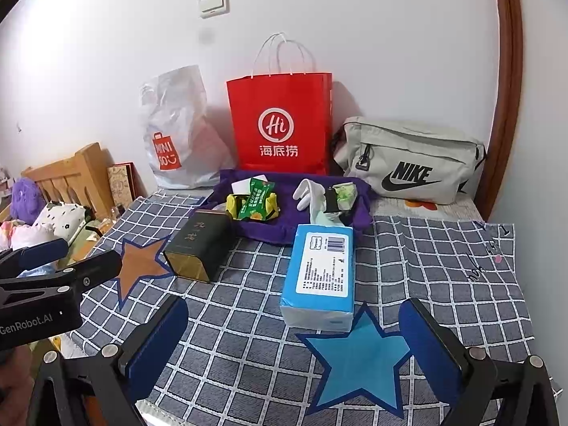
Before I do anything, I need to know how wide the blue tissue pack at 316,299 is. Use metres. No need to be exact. Around 0.09m across.
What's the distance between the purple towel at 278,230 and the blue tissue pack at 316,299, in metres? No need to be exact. ~0.17m
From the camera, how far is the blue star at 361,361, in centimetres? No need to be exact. It's roughly 27cm from the lens.
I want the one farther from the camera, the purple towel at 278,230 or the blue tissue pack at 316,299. The purple towel, I'd say.
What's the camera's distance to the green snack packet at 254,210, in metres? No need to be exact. About 0.47m.
